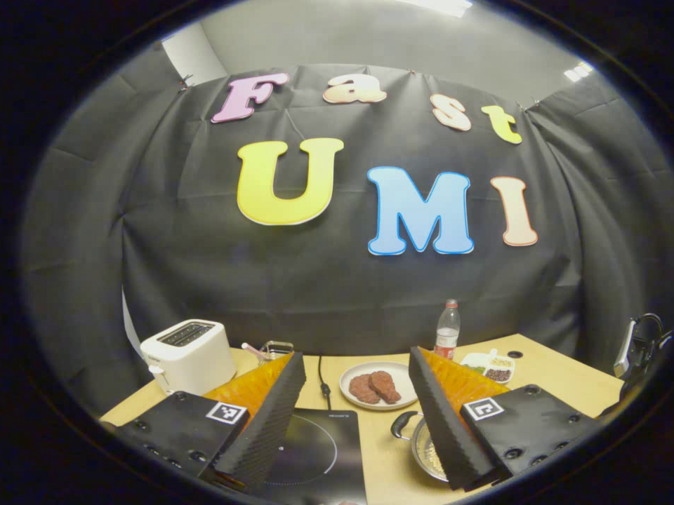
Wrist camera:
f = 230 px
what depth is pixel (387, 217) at around 69.5 centimetres
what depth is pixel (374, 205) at around 68.9 centimetres
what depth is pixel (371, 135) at around 71.4 centimetres
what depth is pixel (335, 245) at around 68.7 centimetres
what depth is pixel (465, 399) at around 6.5 centimetres
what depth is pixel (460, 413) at around 5.6 centimetres
